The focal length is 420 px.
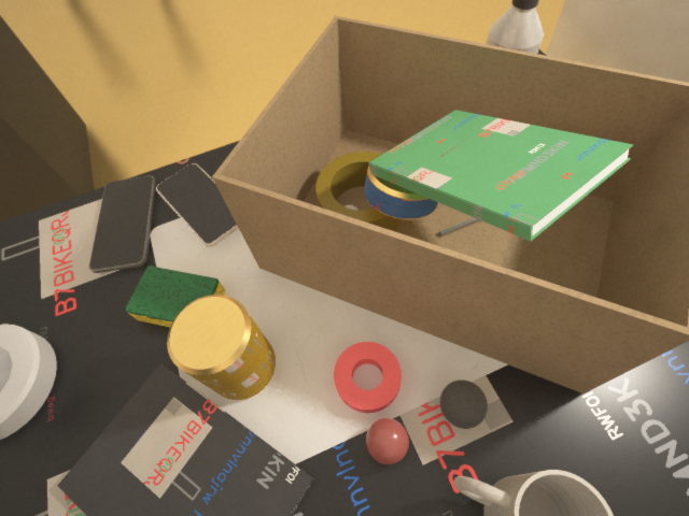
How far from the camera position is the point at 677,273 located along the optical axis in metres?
0.31

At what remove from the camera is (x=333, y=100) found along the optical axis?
54.1 cm

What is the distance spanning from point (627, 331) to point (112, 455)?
46.7 cm

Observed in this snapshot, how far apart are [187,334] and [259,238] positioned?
0.13m

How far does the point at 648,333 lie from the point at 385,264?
197 millimetres

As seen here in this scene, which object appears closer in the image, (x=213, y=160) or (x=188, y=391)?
(x=188, y=391)

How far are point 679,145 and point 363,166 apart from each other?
1.057 feet

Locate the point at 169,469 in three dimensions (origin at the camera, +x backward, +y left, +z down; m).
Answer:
(-0.400, 0.168, 0.204)

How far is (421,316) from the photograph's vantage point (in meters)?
0.43

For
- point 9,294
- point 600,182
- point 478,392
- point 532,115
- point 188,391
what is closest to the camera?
point 600,182

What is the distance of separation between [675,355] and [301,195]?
1.490 ft

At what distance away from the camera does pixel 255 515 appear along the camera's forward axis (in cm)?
37.5

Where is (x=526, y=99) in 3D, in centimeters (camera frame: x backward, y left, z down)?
(-46.1, -20.2, -17.6)

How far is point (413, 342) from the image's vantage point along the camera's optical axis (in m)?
0.46

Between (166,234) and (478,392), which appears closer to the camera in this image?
(478,392)

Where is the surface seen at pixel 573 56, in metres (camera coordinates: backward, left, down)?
(-0.701, -0.386, -0.341)

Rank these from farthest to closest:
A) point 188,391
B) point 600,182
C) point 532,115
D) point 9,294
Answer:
1. point 9,294
2. point 532,115
3. point 188,391
4. point 600,182

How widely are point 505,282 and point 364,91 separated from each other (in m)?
0.35

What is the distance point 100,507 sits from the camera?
15.25 inches

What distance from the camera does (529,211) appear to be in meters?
0.31

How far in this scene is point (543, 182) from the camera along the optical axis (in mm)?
334

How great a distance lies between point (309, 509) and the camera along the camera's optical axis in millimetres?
383
